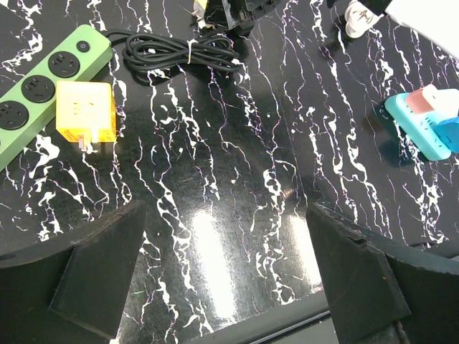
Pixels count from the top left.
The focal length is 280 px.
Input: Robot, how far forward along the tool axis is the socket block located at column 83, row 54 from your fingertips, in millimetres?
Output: 274 mm
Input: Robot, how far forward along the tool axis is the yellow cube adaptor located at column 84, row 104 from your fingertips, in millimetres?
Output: 191 mm
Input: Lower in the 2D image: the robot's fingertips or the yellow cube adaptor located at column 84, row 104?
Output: the robot's fingertips
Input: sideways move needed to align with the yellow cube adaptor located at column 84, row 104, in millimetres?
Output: 171 mm to the left
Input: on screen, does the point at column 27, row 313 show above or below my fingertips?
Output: below
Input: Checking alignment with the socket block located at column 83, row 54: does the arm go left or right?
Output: left
